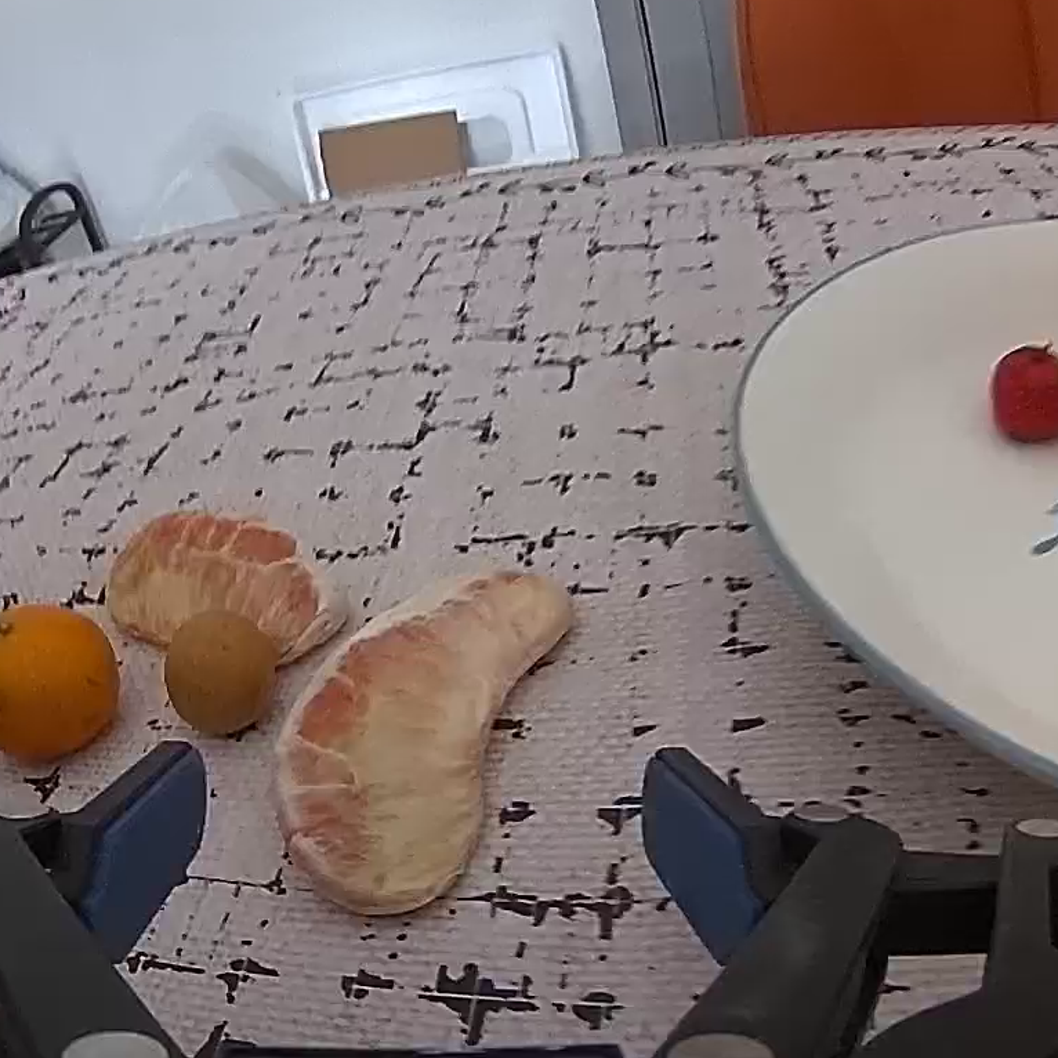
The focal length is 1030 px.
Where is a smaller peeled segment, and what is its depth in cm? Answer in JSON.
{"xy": [379, 753], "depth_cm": 18.9}
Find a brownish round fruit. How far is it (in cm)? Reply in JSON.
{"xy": [218, 653], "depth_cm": 21.9}
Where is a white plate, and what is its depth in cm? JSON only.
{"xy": [962, 560], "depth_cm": 19.9}
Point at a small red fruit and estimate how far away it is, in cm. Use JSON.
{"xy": [1031, 386], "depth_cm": 21.3}
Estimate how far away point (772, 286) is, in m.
0.32
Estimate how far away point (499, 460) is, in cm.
27.8
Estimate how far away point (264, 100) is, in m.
1.64
